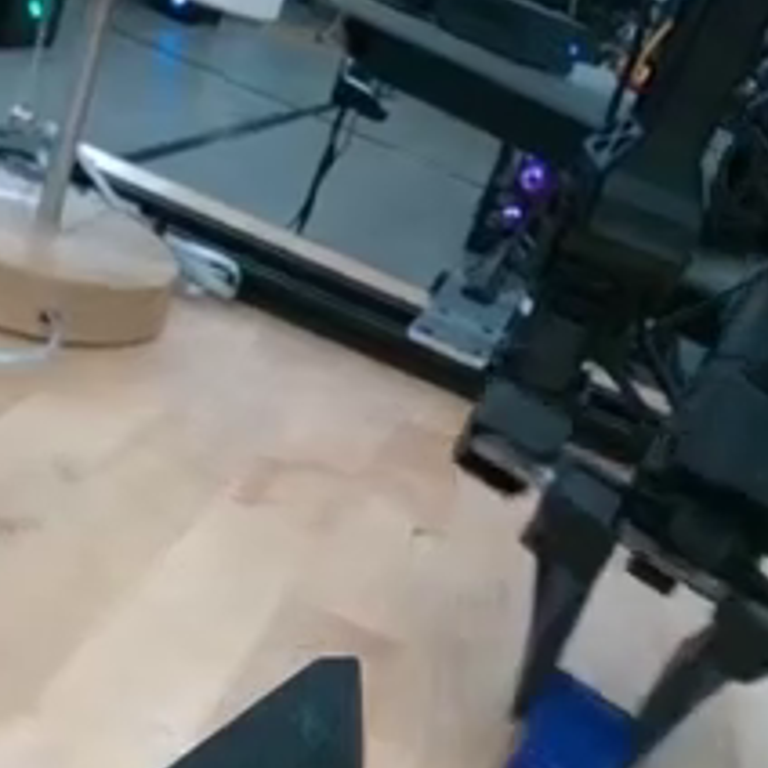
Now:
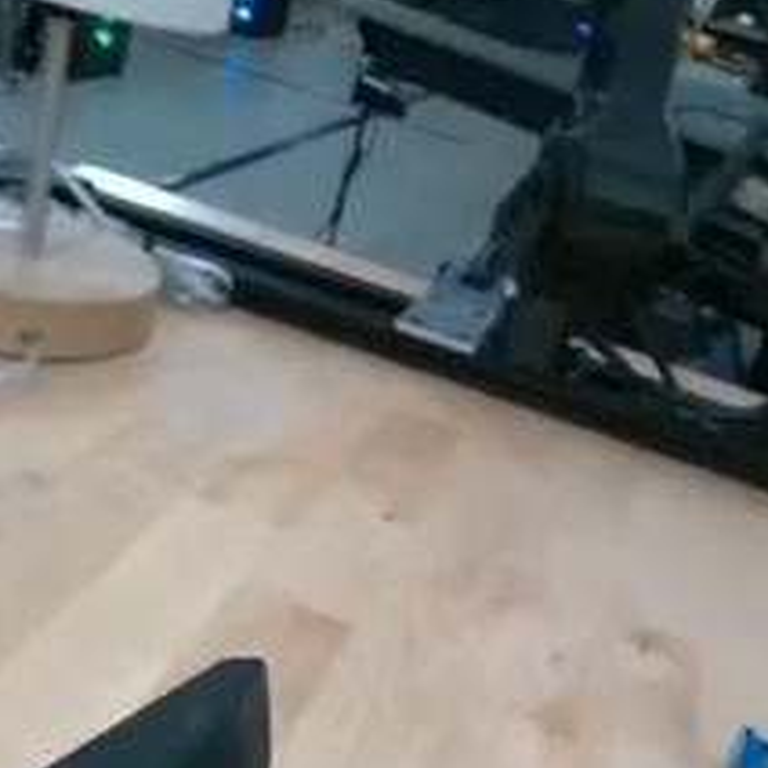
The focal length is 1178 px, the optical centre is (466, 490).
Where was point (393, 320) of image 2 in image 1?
[404, 329]
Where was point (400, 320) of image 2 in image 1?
[411, 329]
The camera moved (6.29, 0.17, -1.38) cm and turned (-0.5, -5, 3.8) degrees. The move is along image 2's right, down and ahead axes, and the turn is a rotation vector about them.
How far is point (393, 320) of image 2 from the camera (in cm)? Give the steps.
Same point in image 1: (404, 329)
Lens distortion: small
With the camera's turn undone = (404, 329) rotated by (0.5, 5, -3.8) degrees = (496, 320)
Disparity in x = 496 - 393 = 103 px
Pixels from centre = 496 - 466 = 30 px
Depth = (focal length * move right - pixels from centre * move ahead) / disparity = (1178 * 6.29 - 30 * (-1.38)) / 103 = (7409.62 - (-41.4)) / 103 = 7451.02 / 103 = 72.3 cm
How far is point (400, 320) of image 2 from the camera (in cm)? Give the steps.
Same point in image 1: (411, 329)
Lens distortion: small
With the camera's turn undone = (411, 329) rotated by (0.5, 5, -3.8) degrees = (503, 319)
Disparity in x = 503 - 400 = 103 px
Pixels from centre = 503 - 466 = 37 px
Depth = (focal length * move right - pixels from centre * move ahead) / disparity = (1178 * 6.29 - 37 * (-1.38)) / 103 = (7409.62 - (-51.06)) / 103 = 7460.68 / 103 = 72.4 cm
